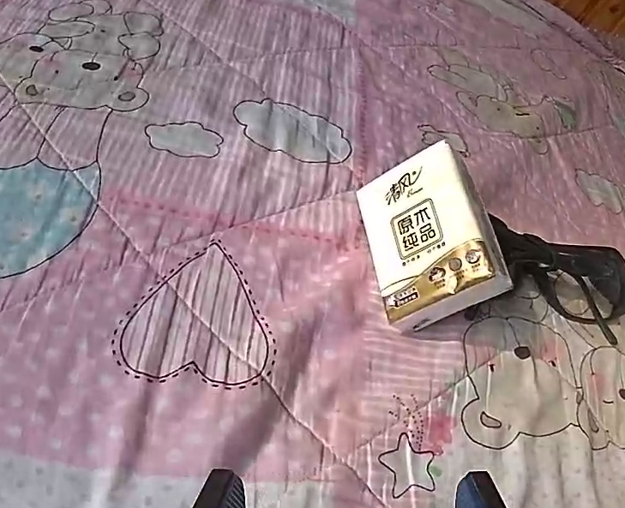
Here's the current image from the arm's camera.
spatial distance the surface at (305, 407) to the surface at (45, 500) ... 0.105 m
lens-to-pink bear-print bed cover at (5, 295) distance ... 0.184 m
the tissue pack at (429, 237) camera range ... 0.224 m
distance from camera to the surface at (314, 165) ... 0.276 m
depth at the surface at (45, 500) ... 0.148 m
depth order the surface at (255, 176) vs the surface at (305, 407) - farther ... the surface at (255, 176)
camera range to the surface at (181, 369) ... 0.191 m
